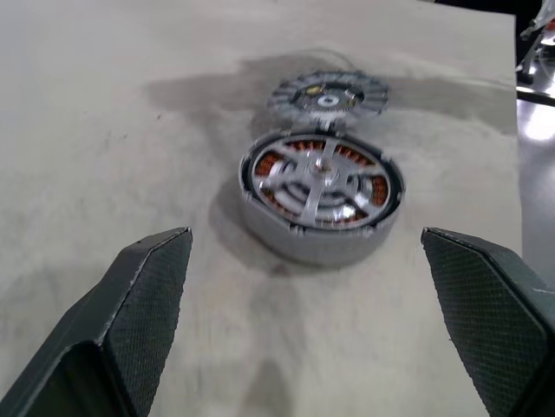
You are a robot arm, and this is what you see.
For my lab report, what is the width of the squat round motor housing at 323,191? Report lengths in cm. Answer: 9.0cm
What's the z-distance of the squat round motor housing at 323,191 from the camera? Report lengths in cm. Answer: 19.8cm
